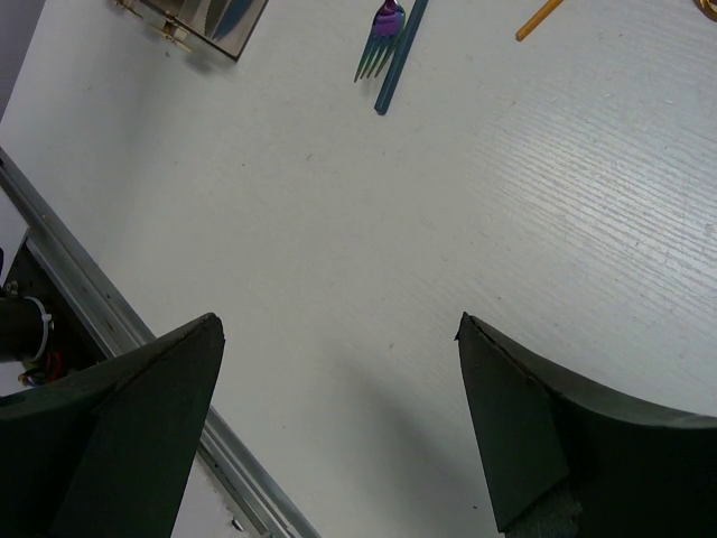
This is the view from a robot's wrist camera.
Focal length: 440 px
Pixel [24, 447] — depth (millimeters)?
60
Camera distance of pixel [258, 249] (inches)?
13.0
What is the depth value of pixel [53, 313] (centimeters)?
44.0
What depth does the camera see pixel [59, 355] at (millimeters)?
432
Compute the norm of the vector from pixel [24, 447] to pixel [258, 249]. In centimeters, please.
27.5
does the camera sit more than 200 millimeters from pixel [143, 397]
No.
